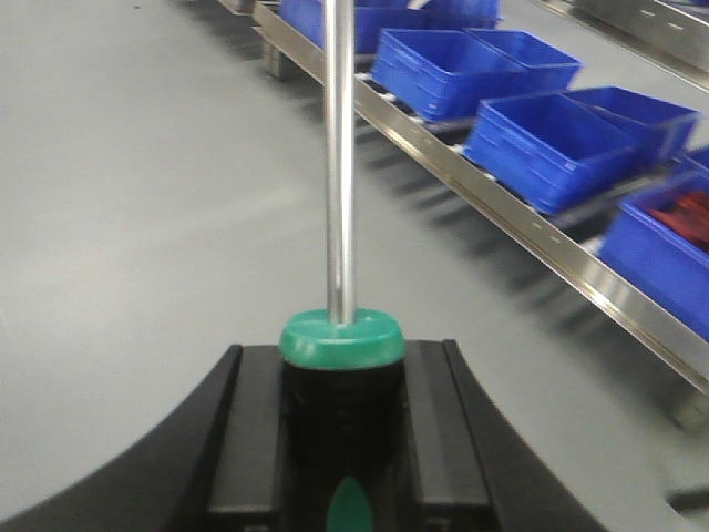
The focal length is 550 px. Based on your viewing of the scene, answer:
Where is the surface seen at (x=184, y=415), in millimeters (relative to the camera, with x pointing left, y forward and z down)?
(26, 91, 29)

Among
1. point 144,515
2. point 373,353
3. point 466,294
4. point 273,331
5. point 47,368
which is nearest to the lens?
point 144,515

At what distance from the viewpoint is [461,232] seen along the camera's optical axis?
1837mm

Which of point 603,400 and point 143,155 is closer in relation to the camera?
point 603,400

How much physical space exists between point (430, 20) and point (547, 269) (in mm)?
996

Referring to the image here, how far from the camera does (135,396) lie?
1.247 m

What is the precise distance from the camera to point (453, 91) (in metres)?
1.606

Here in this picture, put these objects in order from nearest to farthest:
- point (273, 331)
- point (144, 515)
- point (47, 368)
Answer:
1. point (144, 515)
2. point (47, 368)
3. point (273, 331)

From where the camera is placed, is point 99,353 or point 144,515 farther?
point 99,353

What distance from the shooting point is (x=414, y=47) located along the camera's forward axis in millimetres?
1834

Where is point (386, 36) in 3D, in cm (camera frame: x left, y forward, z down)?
(-13.5, 169.5, -63.0)

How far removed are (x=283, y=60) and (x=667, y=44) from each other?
1.620 metres

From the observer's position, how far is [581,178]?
1379 mm

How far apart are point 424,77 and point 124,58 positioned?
1.339 meters

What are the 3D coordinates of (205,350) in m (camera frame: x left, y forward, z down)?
(0.339, 1.360, 0.275)

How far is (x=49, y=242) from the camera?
1.515m

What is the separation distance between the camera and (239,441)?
90 millimetres

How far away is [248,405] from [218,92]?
225.4 centimetres

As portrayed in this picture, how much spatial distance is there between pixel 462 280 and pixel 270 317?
1.980ft

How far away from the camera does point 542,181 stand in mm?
1386

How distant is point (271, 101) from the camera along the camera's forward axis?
223.0cm

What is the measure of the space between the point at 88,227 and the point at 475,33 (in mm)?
1461

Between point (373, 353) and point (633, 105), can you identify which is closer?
point (373, 353)
